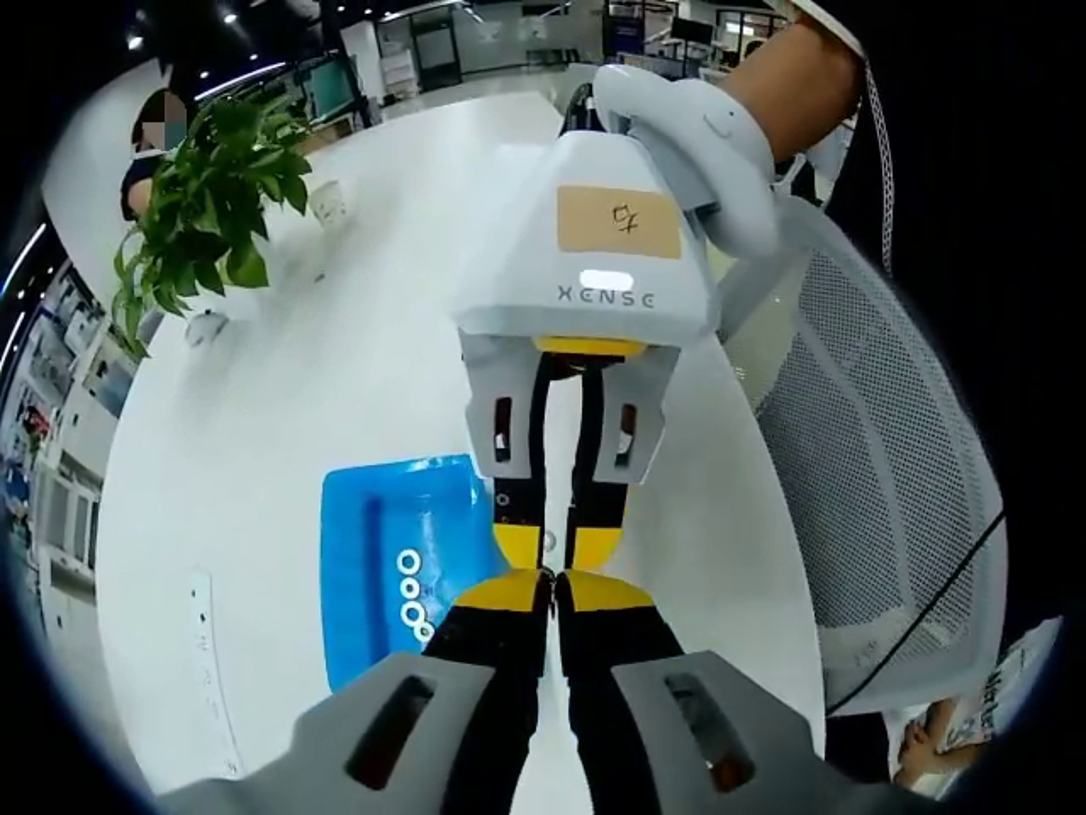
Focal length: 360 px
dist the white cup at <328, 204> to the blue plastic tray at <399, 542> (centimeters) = 58.0
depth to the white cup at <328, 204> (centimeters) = 46.6
